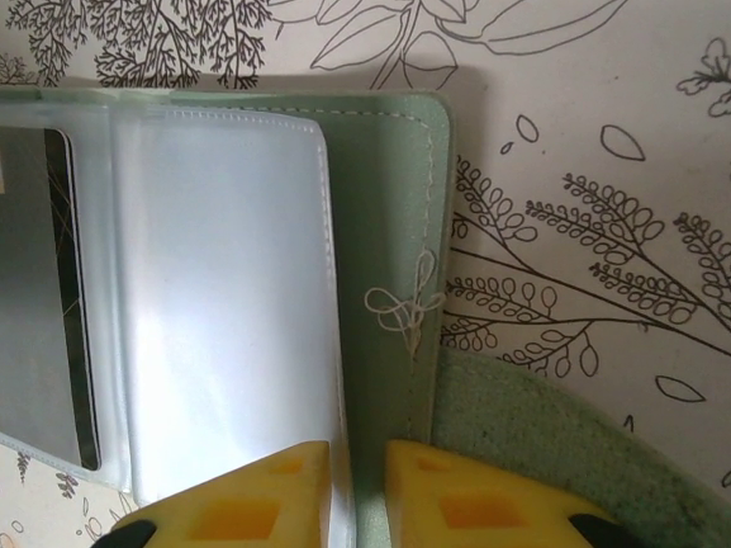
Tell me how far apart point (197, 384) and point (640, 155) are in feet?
0.309

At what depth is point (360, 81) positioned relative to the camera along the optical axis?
3.34 inches

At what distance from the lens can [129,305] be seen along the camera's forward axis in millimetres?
110

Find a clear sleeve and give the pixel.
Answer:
(223, 300)

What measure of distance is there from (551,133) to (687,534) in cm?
6.5

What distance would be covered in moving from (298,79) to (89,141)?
0.048 metres

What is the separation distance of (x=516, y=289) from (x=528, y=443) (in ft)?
0.087

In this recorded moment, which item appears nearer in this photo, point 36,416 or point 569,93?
point 569,93

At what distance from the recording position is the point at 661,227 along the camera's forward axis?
0.231ft

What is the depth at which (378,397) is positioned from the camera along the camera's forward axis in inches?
3.65

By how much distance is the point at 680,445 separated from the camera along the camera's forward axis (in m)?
0.075

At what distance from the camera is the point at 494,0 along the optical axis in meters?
0.074

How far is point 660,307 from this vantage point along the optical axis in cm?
7.2

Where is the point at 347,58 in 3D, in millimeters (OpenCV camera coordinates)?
(-3, -37, 85)

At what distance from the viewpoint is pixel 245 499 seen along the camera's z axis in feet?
0.230

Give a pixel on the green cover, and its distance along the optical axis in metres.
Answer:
(388, 223), 0.086 metres

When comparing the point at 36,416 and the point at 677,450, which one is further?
the point at 36,416

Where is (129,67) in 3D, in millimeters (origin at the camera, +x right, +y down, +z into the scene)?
(-52, -45, 106)

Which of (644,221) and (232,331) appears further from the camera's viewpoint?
(232,331)
